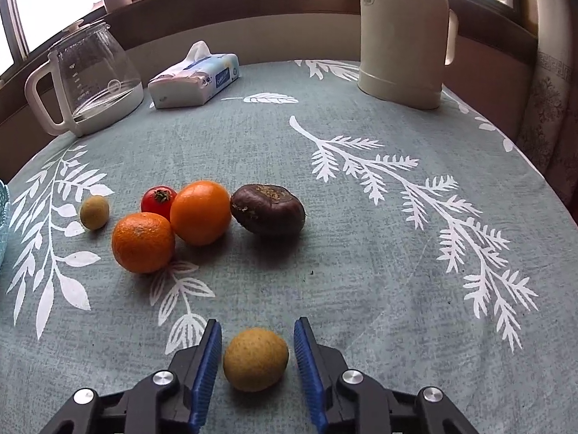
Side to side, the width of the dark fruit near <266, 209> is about 4.2 centimetres.
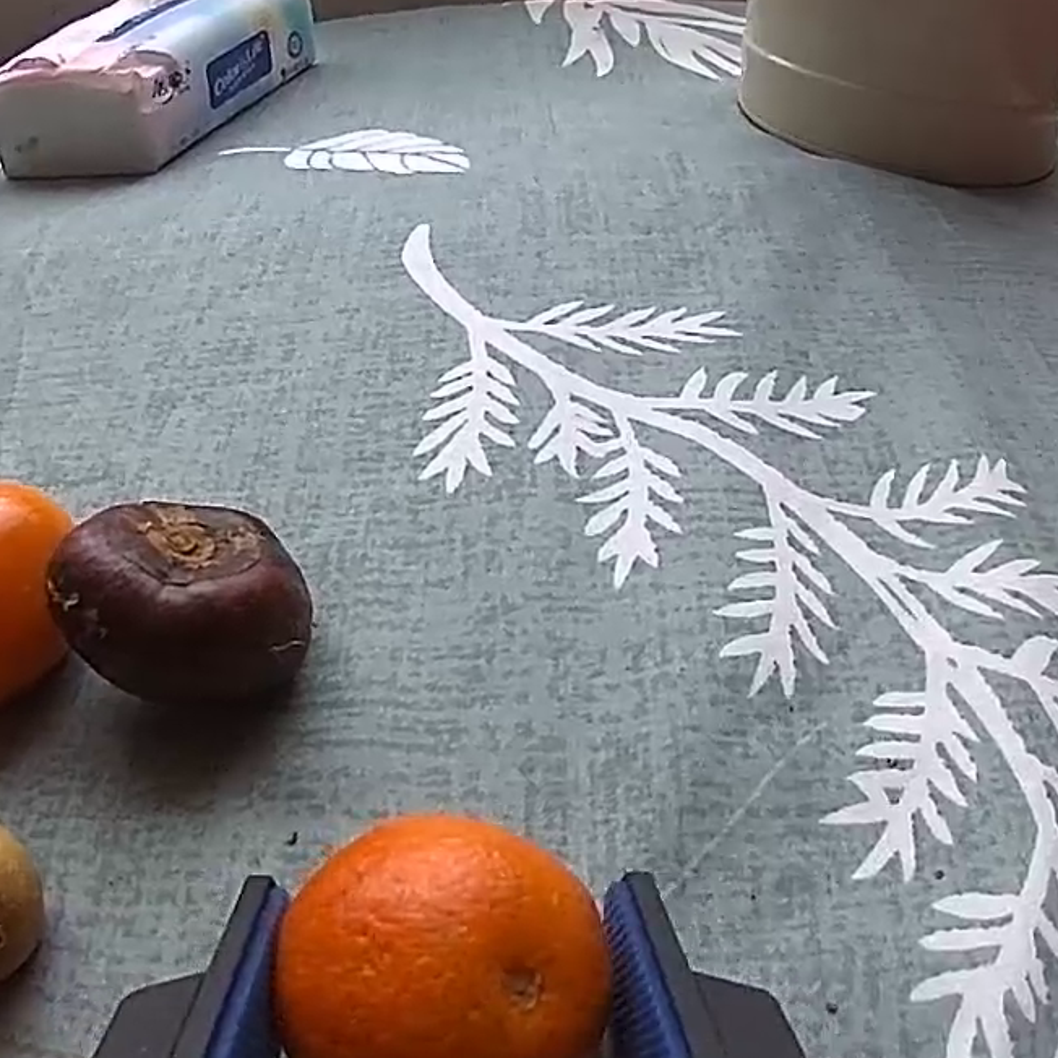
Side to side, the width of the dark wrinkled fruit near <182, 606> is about 4.1 centimetres.
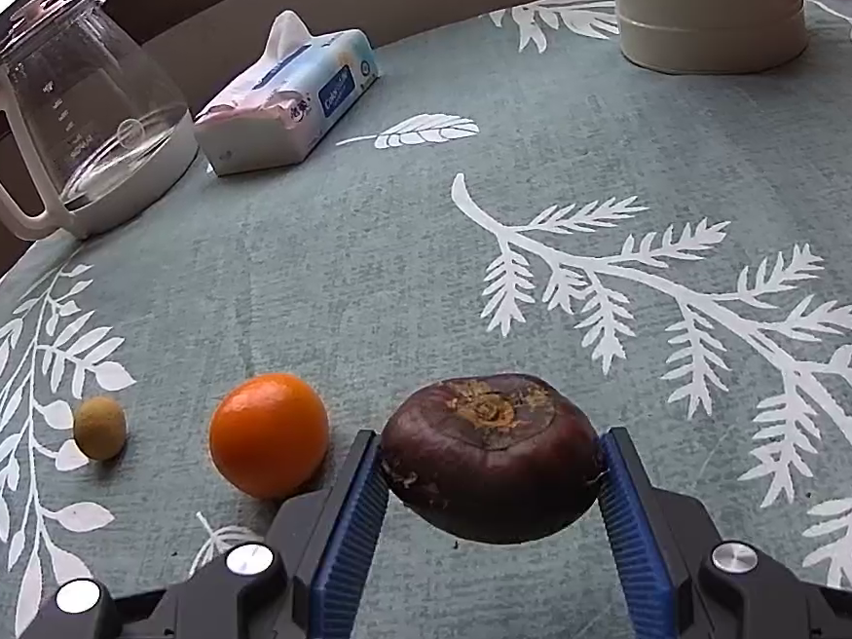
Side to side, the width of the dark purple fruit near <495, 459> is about 4.0 centimetres.
